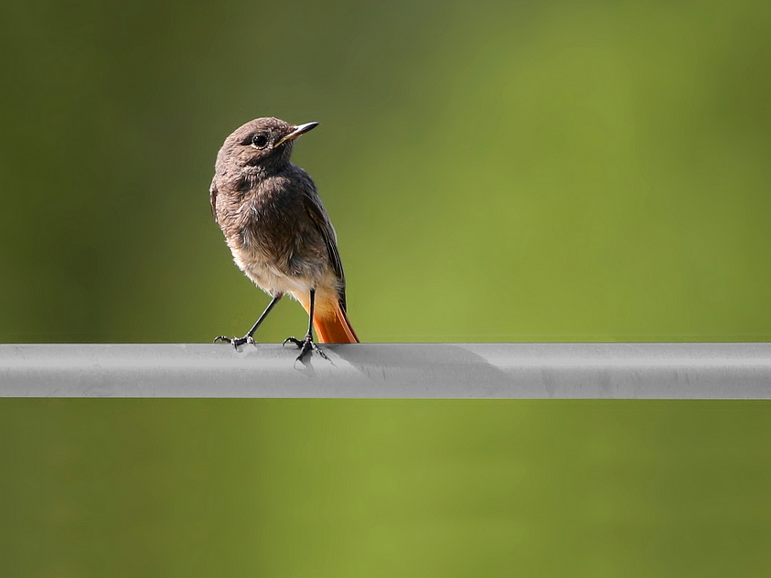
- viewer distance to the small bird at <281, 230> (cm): 64
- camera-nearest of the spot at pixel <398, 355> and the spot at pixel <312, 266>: spot at pixel <398, 355>
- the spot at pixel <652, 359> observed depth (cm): 50
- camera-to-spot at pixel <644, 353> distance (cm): 50
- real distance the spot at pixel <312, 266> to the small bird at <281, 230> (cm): 2
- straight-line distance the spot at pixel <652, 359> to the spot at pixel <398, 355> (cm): 9
